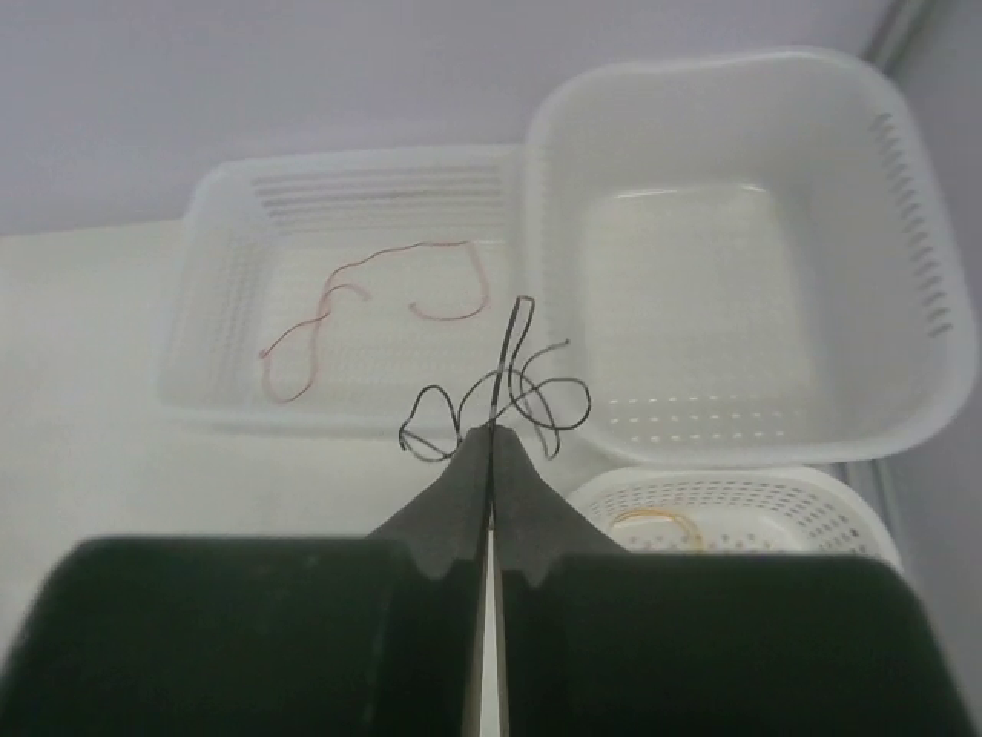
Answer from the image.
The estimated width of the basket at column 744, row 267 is 11.8 inches.
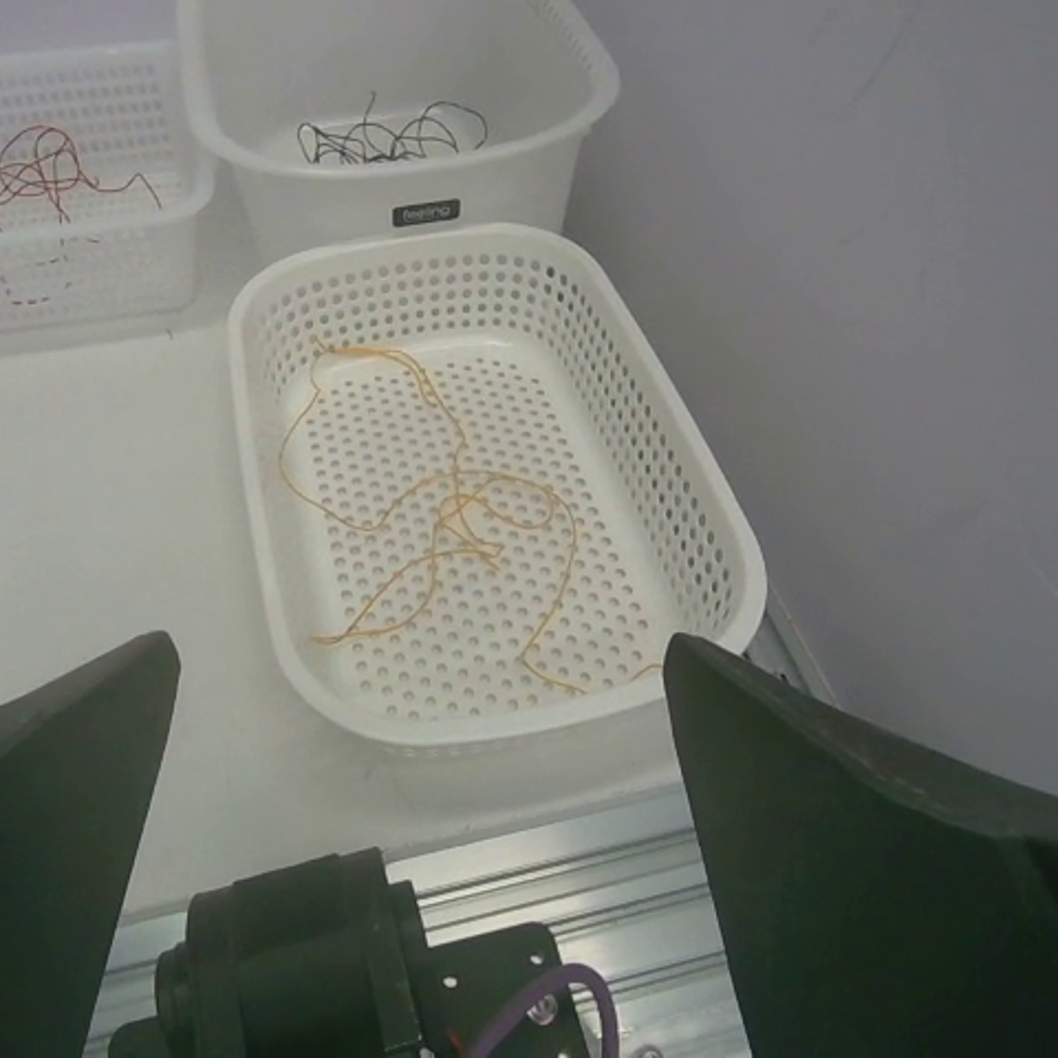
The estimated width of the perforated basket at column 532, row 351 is 9.4 inches.
